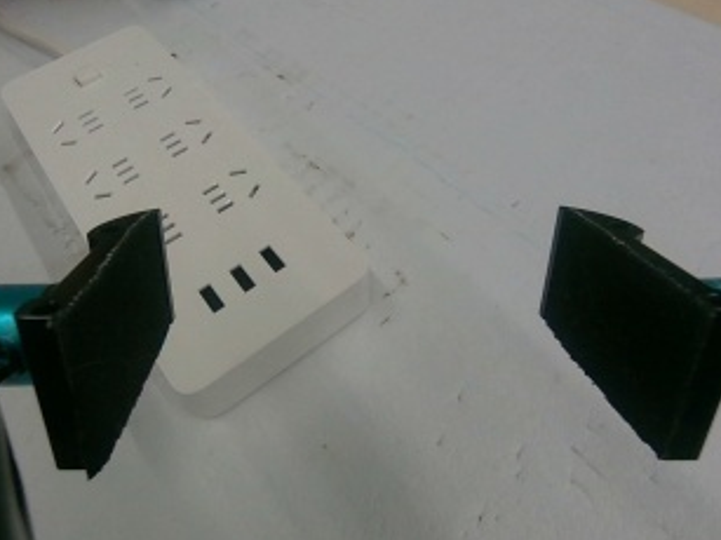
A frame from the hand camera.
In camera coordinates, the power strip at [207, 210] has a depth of 0.211 m.
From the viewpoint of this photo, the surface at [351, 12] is 0.331 m away.
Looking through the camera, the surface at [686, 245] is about 0.236 m away.
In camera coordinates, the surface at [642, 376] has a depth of 0.089 m.
